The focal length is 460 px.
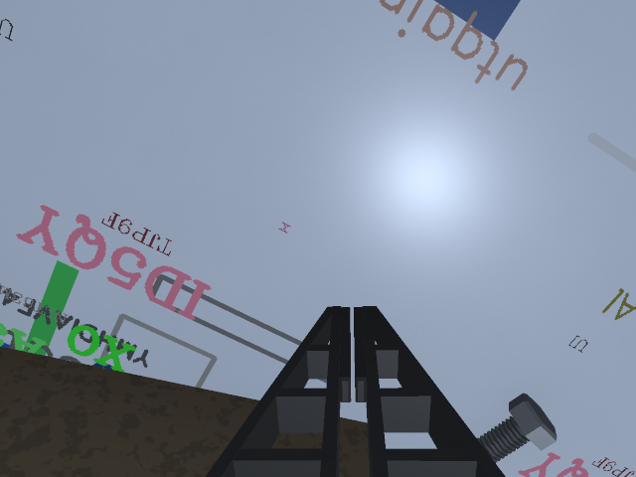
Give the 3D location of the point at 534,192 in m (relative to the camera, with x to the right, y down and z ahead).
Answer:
(0.051, -0.011, 0.106)

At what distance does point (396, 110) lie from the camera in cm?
10.1

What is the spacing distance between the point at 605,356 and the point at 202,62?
0.417 feet

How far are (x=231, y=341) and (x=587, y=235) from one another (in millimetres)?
96

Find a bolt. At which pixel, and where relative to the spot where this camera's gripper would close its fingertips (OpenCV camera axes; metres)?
[519,429], offset (0.046, 0.033, 0.009)

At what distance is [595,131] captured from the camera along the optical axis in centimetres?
10.1

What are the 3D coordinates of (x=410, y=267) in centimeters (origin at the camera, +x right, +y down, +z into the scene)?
(2.4, 0.7, 11.5)

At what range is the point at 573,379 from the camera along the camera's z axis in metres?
0.126

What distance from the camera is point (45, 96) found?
104 millimetres

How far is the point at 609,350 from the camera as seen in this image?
0.122 m

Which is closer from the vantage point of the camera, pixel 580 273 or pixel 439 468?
pixel 439 468

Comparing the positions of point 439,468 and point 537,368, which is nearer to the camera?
point 439,468

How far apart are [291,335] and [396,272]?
0.033 m

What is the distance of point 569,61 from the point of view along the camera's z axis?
0.095m

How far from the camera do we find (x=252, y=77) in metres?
0.100

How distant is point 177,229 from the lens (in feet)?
0.375

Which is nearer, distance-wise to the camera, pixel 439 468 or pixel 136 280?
pixel 439 468

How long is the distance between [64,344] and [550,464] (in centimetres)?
14.7
